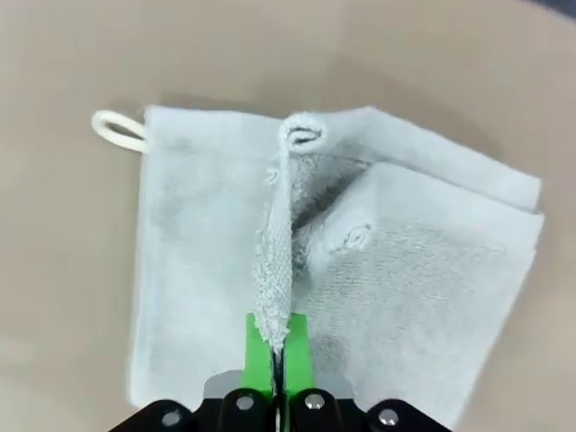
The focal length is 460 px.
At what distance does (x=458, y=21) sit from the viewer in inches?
8.11

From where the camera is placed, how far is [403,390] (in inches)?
8.73

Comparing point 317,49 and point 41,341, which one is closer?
point 317,49

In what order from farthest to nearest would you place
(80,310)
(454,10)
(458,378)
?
(80,310) > (458,378) > (454,10)

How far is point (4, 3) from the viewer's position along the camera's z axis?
0.21 meters

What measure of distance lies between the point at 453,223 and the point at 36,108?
0.23 metres

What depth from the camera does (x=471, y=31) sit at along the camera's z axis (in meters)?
0.21

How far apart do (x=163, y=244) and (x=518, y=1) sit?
8.81 inches

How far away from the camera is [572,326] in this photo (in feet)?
0.78

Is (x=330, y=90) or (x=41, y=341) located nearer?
(x=330, y=90)

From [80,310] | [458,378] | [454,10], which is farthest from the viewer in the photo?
[80,310]

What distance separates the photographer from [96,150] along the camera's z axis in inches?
9.10

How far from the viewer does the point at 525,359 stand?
24.4cm

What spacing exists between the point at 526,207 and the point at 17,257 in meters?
0.29

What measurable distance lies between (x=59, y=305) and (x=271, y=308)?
7.19 inches

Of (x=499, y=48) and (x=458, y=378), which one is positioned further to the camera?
(x=458, y=378)

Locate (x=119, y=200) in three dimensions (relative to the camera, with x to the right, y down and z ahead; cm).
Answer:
(-8.9, -0.8, 23.7)

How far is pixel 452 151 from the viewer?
0.699 ft

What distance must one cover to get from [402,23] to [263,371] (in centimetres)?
17.3

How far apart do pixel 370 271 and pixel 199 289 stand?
0.09 metres

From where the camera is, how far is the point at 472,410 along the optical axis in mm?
254

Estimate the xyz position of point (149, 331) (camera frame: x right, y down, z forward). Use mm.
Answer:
(-77, 65, 247)

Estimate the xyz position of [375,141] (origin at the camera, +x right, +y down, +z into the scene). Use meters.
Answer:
(0.041, -0.034, 0.211)
